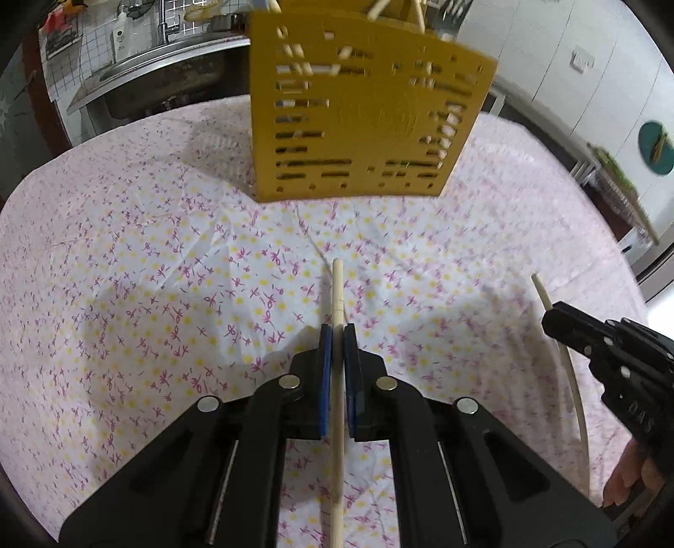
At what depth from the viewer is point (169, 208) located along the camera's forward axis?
15.6 cm

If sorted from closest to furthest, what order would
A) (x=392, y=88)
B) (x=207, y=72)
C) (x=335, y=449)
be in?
(x=335, y=449)
(x=392, y=88)
(x=207, y=72)

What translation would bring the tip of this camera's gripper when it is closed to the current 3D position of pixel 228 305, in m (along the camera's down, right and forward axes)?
(-0.015, -0.058, 0.001)

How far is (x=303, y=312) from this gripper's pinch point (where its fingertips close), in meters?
0.02

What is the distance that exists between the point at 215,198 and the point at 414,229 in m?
0.14

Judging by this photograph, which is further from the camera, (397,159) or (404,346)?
(397,159)

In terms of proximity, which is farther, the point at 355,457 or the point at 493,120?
the point at 493,120

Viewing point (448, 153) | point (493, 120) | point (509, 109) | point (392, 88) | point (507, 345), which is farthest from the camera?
point (509, 109)

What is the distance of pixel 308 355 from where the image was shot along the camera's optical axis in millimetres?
97

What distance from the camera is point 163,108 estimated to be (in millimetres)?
585

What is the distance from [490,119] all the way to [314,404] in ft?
1.74

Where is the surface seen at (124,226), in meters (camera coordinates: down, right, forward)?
(-0.031, -0.157, 0.143)

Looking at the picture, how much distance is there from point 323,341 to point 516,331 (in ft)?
0.46

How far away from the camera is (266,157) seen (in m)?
0.14

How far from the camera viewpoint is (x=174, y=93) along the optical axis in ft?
1.85

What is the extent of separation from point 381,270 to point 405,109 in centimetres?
10.1

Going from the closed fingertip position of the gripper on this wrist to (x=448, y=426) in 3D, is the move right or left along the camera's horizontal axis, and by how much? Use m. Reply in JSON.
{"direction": "right", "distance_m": 0.035}

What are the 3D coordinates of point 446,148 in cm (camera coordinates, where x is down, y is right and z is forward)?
(-8.8, 8.0, 16.4)

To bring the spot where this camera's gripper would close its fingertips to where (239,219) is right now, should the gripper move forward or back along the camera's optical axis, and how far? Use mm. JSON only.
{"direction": "forward", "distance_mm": 30}

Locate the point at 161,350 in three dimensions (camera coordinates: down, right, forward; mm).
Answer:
(44, -94, 112)

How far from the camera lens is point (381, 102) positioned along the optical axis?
12.7 centimetres

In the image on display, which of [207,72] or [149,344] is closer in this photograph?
[149,344]

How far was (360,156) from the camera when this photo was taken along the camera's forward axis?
0.16 meters

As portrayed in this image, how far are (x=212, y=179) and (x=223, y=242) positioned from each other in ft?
0.21

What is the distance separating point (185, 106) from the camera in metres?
0.64

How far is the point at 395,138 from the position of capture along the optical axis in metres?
0.15

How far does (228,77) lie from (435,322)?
96.3 centimetres
